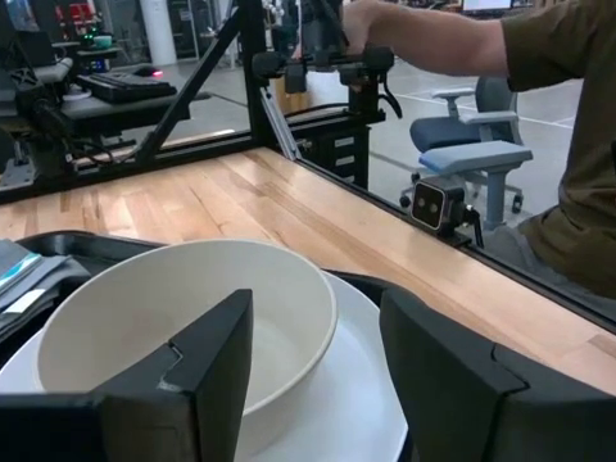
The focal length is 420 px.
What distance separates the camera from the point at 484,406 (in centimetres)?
6.3

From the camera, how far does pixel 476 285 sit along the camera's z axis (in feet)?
1.23

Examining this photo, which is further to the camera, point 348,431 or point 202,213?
point 202,213

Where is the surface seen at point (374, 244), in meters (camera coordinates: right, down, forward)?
(0.069, 0.014, 0.448)

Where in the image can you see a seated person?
(584, 167)

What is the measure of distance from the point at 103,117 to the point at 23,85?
30.2 centimetres

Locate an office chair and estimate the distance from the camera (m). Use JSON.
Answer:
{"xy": [469, 128], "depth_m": 2.071}

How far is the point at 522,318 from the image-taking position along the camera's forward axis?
335mm

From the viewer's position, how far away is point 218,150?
73.0cm

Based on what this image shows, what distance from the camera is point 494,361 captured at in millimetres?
69

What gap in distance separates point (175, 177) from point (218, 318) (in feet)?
1.99

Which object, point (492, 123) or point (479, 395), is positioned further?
point (492, 123)

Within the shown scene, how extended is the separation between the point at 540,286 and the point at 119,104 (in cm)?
87.5

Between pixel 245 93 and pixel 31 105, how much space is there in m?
0.33

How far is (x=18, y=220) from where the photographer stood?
0.53 meters

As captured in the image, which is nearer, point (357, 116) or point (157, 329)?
point (157, 329)

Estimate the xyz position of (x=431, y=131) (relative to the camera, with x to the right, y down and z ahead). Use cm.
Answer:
(60.3, -48.9, 209.0)

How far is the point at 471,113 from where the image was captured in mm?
2206

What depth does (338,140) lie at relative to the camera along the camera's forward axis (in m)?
0.84
